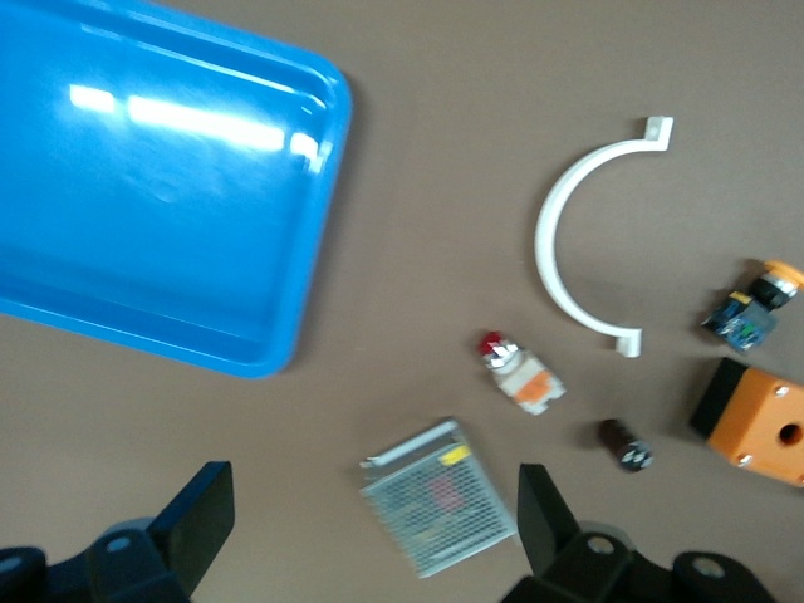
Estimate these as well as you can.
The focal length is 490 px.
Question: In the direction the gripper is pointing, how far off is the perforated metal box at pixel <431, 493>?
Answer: 10.2 inches.

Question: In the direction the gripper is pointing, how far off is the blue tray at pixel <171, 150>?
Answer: 9.8 inches.

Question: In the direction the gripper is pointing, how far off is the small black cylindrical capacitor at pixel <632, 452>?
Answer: 9.7 inches.

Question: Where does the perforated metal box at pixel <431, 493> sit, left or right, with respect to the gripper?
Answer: Right.

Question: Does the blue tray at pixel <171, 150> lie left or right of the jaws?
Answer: Left.

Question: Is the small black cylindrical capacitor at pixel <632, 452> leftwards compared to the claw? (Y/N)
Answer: N.

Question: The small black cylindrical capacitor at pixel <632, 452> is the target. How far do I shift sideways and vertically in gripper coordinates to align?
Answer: 8.1 inches right, 3.4 inches down.

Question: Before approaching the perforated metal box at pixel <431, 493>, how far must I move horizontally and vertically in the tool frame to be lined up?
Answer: 1.3 inches right, 5.0 inches down.

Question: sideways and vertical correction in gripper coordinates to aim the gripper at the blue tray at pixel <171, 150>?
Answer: 7.2 inches left, 6.7 inches up.

